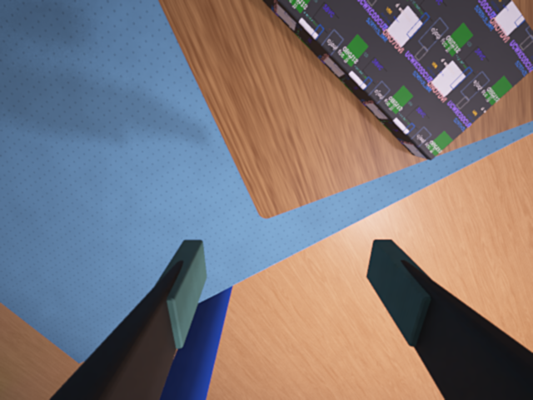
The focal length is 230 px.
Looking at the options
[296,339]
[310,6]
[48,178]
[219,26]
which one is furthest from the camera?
[296,339]

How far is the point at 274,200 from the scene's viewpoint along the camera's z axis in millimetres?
272

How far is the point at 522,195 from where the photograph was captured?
1.009 meters

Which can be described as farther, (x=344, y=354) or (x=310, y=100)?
(x=344, y=354)

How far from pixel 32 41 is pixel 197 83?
6.35 inches

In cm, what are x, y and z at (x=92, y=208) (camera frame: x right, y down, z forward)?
(-21.6, 1.1, 28.3)

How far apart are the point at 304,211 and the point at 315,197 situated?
2.1 cm

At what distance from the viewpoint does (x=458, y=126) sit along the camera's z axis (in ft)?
0.679

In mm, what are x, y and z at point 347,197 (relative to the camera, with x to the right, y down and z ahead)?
(94, -3, 269)

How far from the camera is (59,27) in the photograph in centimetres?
21.8

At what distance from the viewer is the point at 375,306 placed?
4.098 ft

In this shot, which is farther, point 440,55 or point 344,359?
point 344,359

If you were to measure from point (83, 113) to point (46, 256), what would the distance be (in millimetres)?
208

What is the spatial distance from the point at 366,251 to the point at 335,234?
0.181 meters

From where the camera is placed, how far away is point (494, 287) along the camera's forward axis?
1.183 metres

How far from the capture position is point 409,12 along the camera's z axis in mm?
179

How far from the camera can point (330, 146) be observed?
0.815ft
